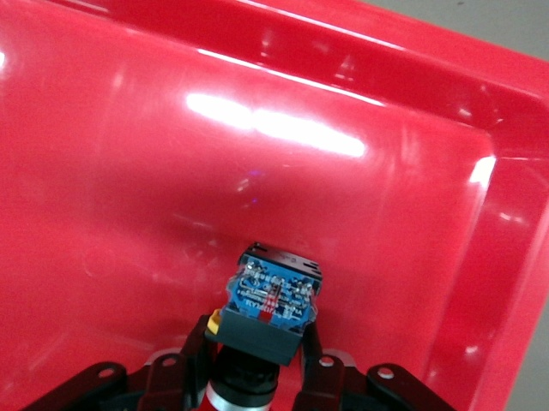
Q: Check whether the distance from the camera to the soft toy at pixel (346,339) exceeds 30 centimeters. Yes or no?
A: Not visible
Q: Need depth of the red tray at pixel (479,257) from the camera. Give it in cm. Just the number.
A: 16.0
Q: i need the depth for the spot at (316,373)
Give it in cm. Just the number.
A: 10.9
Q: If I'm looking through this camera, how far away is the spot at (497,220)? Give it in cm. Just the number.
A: 15.5
